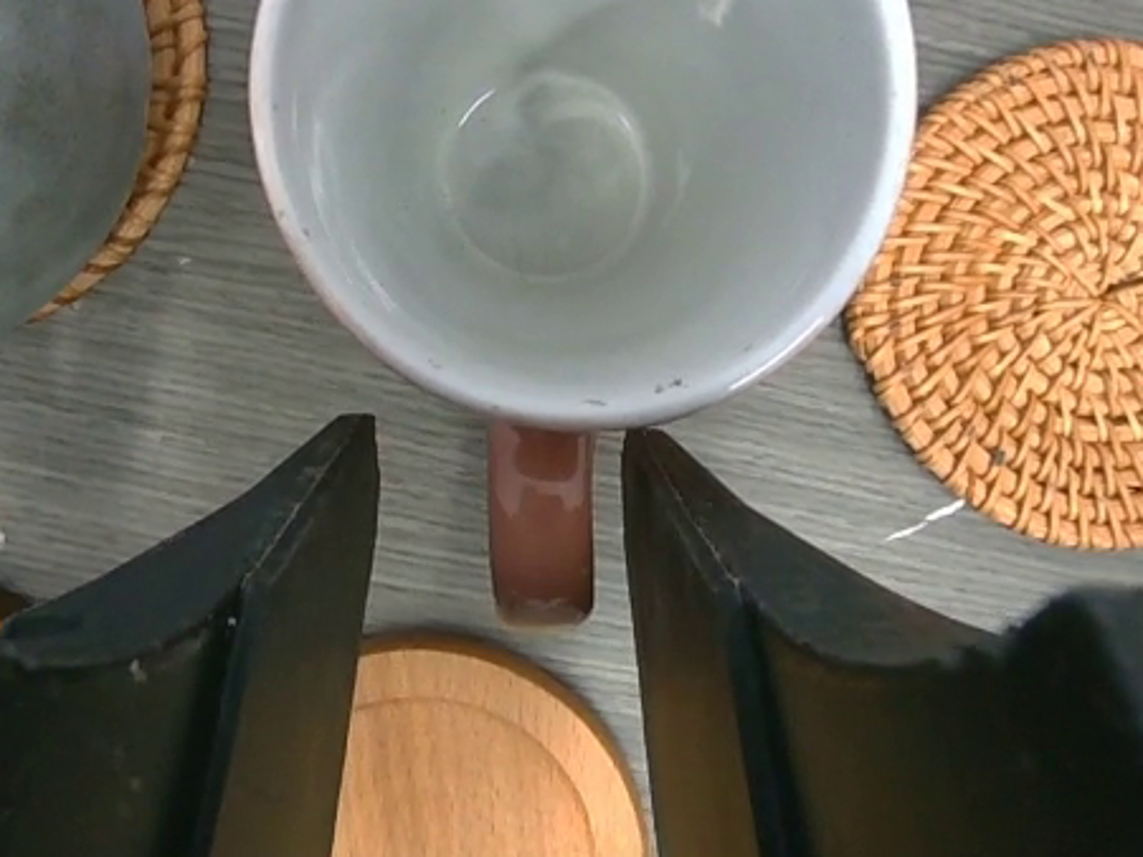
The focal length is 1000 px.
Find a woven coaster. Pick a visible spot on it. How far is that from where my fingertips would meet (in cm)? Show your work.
Where the fingertips would meet: at (494, 441), depth ~ 14.9 cm
Woven coaster: at (1085, 310), depth ~ 19.1 cm
Forward = object depth - fingertip depth = 19.1 - 14.9 = 4.2 cm
Right of the fingertips ~ 11.4 cm
Down from the fingertips ~ -2.0 cm
Distance = sqrt(forward**2 + right**2 + down**2) = sqrt(4.2**2 + 11.4**2 + (-2.0)**2) = 12.3 cm
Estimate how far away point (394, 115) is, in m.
0.127
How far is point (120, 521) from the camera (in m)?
0.194
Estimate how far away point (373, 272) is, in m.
0.104
